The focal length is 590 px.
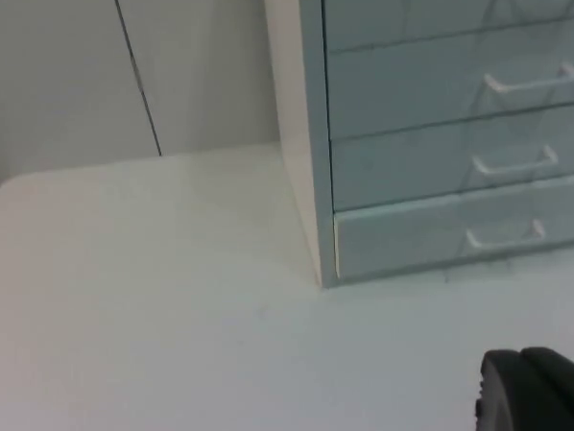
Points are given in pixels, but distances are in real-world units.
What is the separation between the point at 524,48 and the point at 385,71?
106 mm

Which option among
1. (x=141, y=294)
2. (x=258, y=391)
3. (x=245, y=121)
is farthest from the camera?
(x=245, y=121)

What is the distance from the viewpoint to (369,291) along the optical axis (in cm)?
57.5

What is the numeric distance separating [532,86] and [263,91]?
1.218 ft

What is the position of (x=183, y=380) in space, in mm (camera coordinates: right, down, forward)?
(-89, 143, 508)

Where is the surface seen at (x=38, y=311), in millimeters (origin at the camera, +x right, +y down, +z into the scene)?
(-245, 95, 585)

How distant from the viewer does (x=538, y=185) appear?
0.53 m

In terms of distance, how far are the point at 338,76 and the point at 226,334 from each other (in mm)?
257

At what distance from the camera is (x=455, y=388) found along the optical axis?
0.48 meters

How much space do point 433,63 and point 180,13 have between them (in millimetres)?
351

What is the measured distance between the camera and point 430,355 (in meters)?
0.51

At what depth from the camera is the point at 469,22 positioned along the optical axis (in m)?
0.43

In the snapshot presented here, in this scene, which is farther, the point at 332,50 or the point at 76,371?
the point at 76,371

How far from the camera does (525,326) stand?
52.9 cm

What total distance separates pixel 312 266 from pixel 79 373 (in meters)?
0.24

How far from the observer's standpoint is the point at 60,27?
26.47 inches

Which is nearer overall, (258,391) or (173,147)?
(258,391)

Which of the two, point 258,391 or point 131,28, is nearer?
point 258,391

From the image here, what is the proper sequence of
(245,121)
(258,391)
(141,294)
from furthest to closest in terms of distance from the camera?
(245,121)
(141,294)
(258,391)

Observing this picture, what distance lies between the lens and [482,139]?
0.50m

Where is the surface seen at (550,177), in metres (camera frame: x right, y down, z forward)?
(0.237, -0.034, 0.535)

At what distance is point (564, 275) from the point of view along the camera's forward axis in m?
0.57

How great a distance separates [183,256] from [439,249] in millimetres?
267
